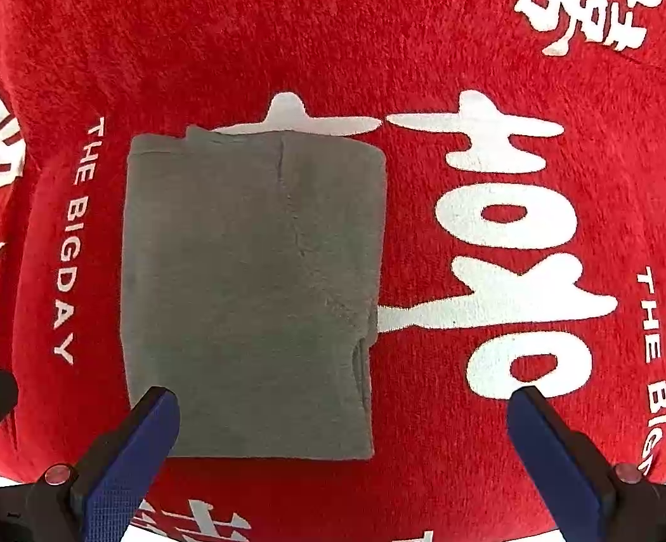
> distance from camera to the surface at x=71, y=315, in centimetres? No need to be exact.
Approximately 36 centimetres.
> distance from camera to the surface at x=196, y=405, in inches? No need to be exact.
About 11 inches from the camera.
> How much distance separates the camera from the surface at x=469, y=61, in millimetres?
Depth: 361 millimetres.
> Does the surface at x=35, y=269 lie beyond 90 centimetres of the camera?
No.
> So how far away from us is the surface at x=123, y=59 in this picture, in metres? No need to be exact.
Close to 0.33 metres.
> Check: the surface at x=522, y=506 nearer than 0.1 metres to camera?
No.
